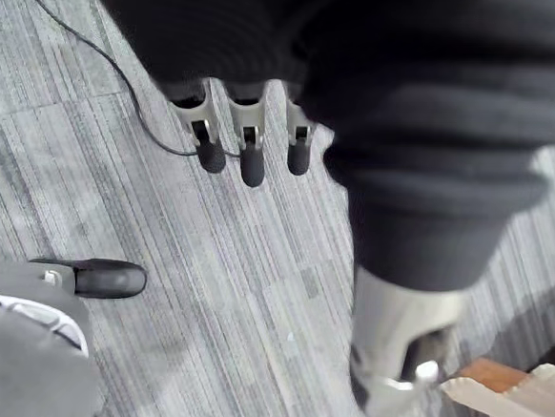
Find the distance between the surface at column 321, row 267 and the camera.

Close to 0.671 metres.

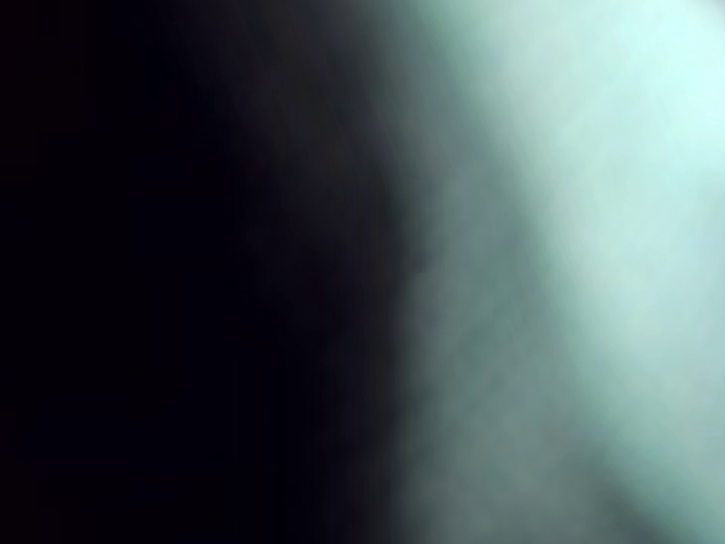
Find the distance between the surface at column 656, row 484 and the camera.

Close to 0.053 metres.

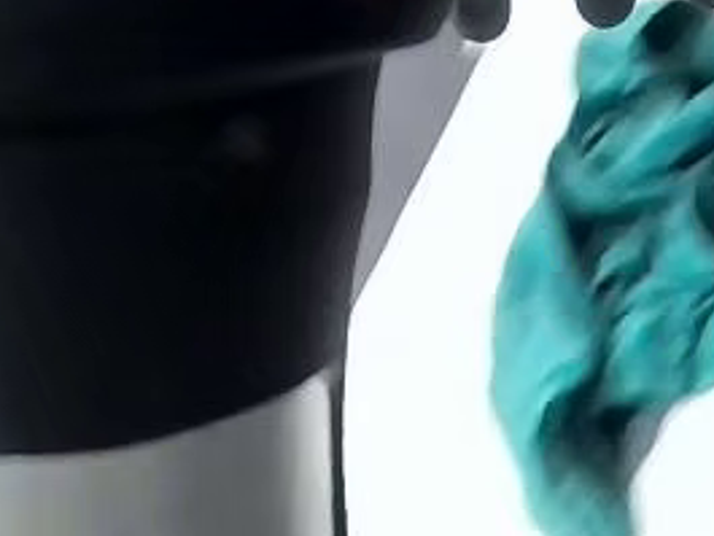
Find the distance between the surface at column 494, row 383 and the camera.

Close to 0.378 metres.

